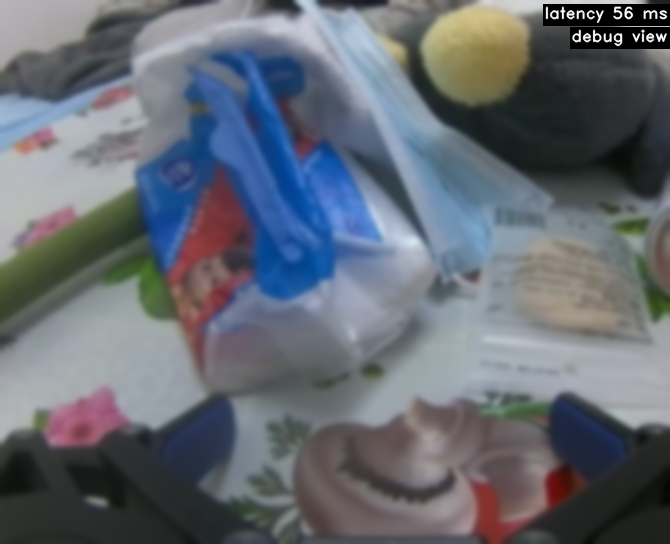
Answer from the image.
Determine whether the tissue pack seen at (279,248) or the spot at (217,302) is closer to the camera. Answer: The tissue pack seen at (279,248)
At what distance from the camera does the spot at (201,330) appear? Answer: 17.4cm
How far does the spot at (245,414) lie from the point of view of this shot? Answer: 16.0cm
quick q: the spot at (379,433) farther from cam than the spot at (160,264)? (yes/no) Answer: No
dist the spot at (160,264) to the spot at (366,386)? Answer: 11.3cm
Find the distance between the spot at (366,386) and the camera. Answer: 16.6cm
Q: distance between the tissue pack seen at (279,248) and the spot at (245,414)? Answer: 5.9cm
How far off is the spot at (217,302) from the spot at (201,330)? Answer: 1.2cm
